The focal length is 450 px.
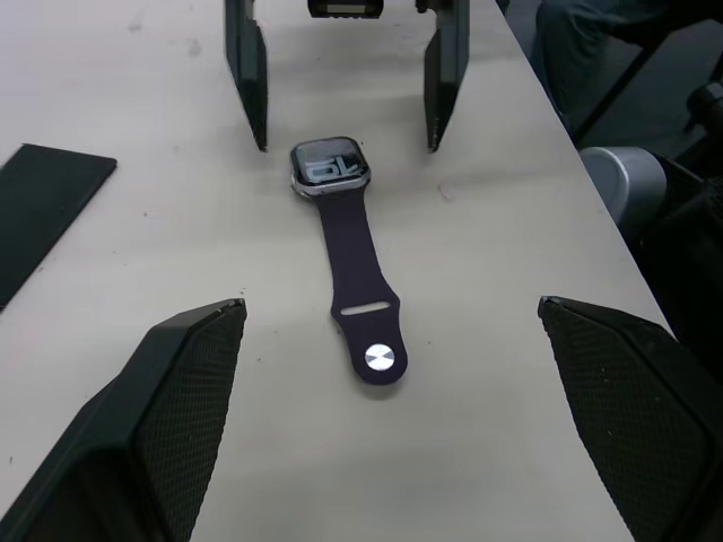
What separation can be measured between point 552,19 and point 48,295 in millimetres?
1003

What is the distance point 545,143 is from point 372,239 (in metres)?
0.112

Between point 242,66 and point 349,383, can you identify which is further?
point 242,66

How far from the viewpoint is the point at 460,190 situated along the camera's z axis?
210mm

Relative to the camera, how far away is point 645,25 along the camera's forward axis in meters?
0.892

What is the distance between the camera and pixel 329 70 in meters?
0.261

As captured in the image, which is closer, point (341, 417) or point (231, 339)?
point (231, 339)

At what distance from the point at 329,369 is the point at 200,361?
8.9 cm

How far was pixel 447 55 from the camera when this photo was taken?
189 millimetres

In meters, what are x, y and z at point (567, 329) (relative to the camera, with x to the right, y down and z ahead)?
(0.043, 0.012, 0.090)

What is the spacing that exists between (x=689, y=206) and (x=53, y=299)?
36.8 cm

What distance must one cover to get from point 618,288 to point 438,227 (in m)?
0.078

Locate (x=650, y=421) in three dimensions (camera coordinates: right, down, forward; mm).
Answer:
(44, 23, 66)

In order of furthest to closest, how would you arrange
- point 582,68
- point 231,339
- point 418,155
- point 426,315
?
point 582,68 > point 418,155 > point 426,315 > point 231,339

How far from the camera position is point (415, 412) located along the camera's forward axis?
0.492 ft

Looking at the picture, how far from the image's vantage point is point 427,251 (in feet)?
0.625

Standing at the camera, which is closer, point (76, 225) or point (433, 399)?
point (433, 399)

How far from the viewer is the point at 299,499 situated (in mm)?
121

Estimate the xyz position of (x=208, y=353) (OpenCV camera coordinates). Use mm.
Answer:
(-27, 15, 79)

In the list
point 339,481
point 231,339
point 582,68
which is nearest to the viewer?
point 231,339

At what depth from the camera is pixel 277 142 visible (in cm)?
22.9

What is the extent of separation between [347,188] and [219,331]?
0.416 ft

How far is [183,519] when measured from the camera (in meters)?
0.067
